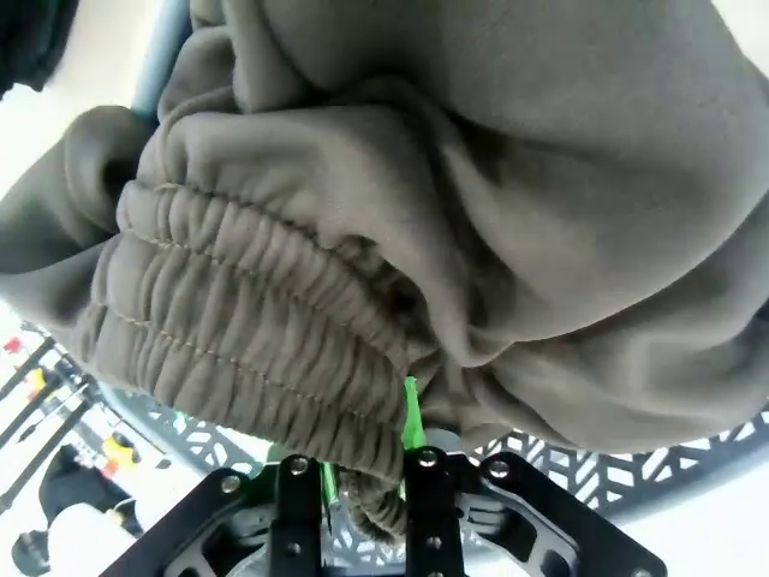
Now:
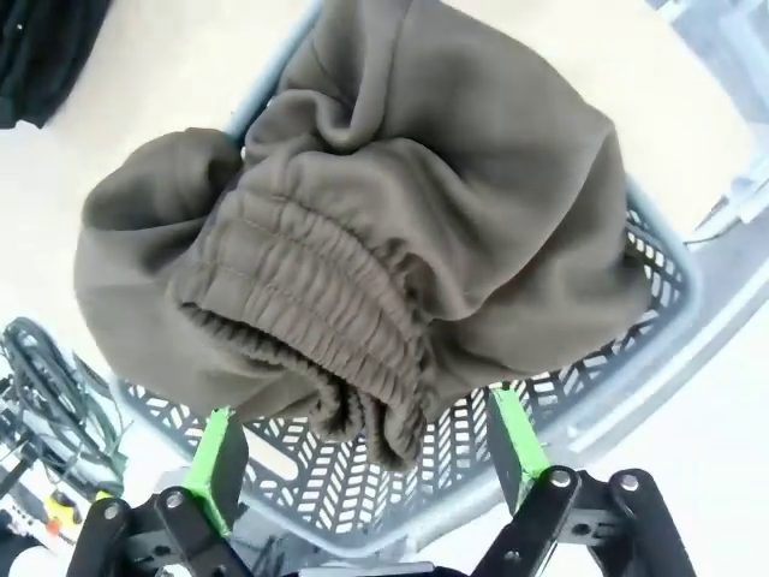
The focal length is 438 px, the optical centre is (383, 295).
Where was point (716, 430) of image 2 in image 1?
out of view
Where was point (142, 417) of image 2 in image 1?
[138, 419]
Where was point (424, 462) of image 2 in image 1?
hidden
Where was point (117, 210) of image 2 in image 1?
[16, 237]
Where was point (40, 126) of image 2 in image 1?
[38, 88]
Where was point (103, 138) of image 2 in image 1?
[102, 94]
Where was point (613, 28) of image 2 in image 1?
out of view
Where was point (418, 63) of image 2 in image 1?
out of view
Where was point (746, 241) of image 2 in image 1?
out of view
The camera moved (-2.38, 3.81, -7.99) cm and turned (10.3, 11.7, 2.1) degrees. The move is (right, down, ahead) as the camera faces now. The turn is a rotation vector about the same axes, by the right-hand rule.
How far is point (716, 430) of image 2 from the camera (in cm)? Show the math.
Same point in image 1: out of view, so can't triangulate
Estimated depth ≈ 100.7 cm
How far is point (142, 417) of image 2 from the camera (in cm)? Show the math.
Same point in image 1: (138, 419)
Lens distortion: too large to triangulate
Estimated depth ≈ 26.4 cm
